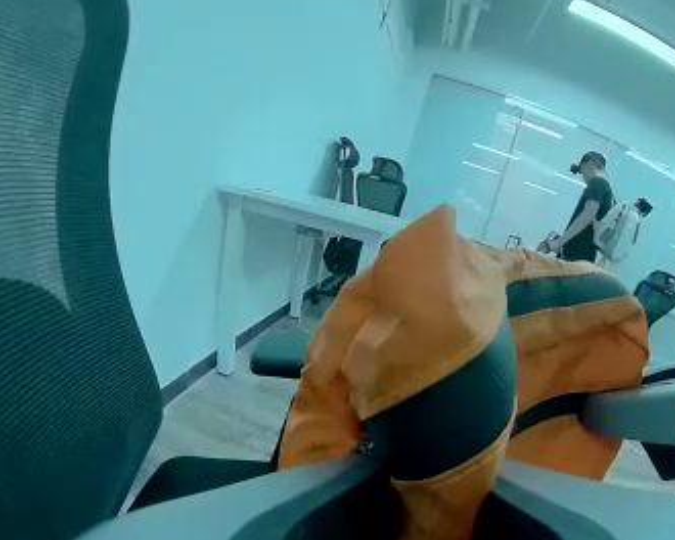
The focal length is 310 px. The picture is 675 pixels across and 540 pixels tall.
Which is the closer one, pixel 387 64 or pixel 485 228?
pixel 387 64

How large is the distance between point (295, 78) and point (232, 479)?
1469 millimetres

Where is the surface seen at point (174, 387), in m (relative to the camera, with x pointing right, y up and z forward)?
(-0.628, -0.423, 1.095)

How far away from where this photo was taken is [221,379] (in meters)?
1.288

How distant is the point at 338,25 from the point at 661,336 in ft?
15.182

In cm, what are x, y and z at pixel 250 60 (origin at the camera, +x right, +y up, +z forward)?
(-32.5, 72.2, 99.5)

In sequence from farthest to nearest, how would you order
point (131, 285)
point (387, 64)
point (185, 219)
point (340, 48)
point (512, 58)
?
point (512, 58), point (387, 64), point (340, 48), point (185, 219), point (131, 285)

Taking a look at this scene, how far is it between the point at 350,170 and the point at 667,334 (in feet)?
13.815

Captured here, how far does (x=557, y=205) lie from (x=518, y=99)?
133.9 cm

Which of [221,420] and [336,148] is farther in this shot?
[336,148]

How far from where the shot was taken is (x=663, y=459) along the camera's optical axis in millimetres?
99

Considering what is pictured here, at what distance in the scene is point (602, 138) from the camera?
2.723 metres

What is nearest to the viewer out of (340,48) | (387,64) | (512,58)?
(340,48)

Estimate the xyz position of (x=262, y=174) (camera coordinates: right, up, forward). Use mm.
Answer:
(-328, 410, 1349)

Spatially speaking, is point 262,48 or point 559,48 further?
point 559,48

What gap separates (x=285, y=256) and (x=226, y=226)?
2.177ft

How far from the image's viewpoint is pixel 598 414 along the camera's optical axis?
0.402ft

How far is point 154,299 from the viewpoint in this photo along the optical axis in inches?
37.03

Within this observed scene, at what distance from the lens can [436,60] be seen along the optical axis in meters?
3.141

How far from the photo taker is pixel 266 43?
1035 mm

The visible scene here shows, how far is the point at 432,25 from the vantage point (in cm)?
305.7

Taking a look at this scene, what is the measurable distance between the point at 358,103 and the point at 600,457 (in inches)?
96.48

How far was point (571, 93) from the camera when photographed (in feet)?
9.010
